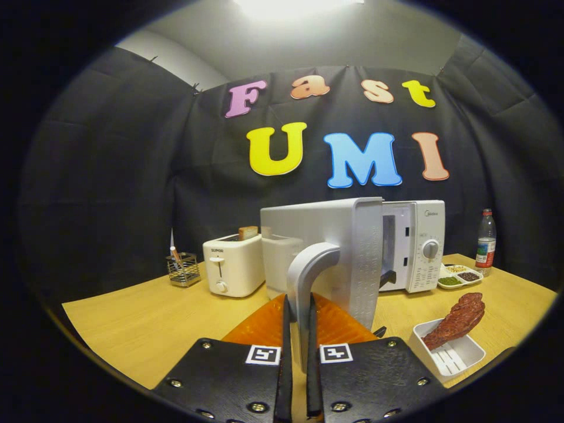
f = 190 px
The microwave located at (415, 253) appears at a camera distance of 32.2 cm.
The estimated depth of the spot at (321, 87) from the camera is 88.1 cm.
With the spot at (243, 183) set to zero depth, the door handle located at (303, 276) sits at -82.3 cm.
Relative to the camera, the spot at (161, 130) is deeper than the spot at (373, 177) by 12.5 cm.
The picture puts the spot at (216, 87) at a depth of 108.3 cm.
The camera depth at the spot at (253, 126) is 96.2 cm.
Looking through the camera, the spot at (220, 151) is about 98.5 cm away.
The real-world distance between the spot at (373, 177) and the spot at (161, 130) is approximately 119.8 cm.
